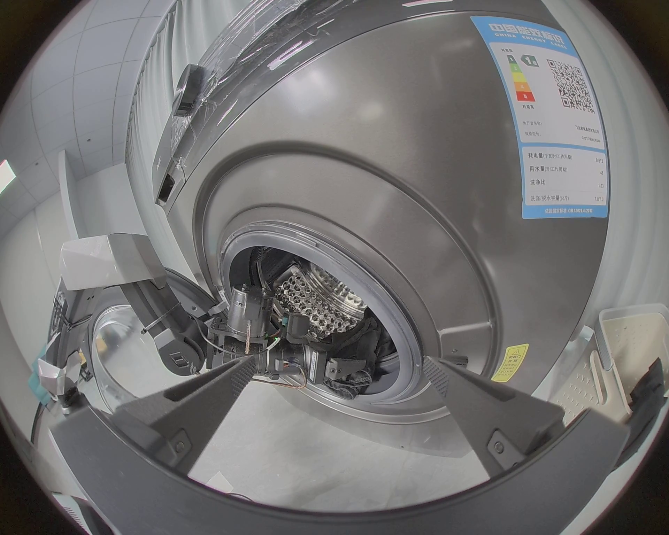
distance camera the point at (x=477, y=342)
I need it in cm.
11.6 centimeters
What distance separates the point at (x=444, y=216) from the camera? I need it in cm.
8.9 centimeters
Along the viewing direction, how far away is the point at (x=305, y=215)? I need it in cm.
14.2 centimeters
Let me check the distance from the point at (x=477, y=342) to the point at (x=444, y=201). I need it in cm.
11.6 centimeters
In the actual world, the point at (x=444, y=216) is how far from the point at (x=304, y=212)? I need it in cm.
10.0 centimeters
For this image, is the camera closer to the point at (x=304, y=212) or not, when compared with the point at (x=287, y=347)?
yes
